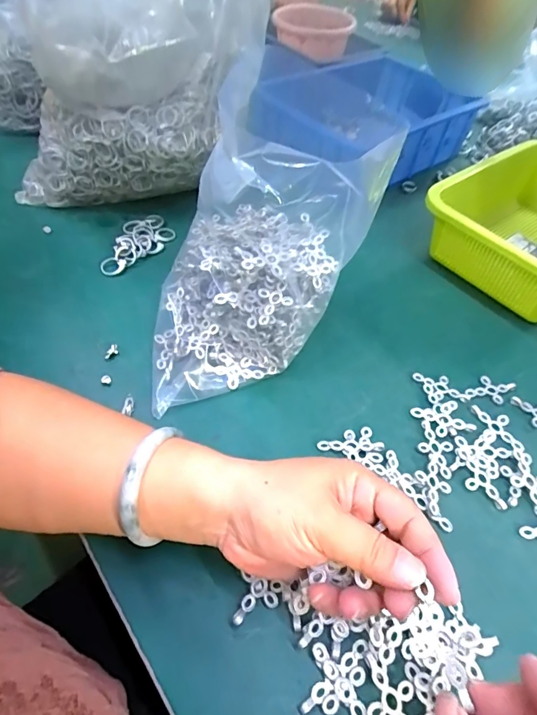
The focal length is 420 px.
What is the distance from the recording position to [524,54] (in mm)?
739

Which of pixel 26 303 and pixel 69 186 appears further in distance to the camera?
pixel 69 186

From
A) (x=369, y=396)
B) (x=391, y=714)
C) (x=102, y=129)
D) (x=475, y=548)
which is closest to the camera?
(x=391, y=714)

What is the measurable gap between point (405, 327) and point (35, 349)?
348mm

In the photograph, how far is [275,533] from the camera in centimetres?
20.1

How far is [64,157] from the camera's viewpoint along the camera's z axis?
434 millimetres

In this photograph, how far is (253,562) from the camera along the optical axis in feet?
0.722

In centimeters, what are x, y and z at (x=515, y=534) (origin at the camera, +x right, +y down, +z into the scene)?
(17.6, 12.6, 29.9)

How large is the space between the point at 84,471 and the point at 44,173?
1.221 feet

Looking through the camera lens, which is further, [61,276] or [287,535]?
[61,276]

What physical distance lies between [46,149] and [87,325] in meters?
0.206

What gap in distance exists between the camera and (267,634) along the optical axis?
24.9 cm

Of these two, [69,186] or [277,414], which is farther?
[69,186]

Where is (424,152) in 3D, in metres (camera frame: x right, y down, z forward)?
(0.218, -0.286, 0.588)

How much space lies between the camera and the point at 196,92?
0.416m

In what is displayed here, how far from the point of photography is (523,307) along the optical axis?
42.7cm

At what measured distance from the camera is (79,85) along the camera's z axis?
1.305 feet

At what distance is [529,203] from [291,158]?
0.478m

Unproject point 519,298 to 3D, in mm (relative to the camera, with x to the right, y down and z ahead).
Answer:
(253, -60, 425)

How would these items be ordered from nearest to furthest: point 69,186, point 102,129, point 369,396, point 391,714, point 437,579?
point 437,579 < point 391,714 < point 369,396 < point 102,129 < point 69,186

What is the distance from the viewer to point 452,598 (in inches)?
7.50

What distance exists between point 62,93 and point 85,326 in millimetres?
238

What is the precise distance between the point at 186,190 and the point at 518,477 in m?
0.448
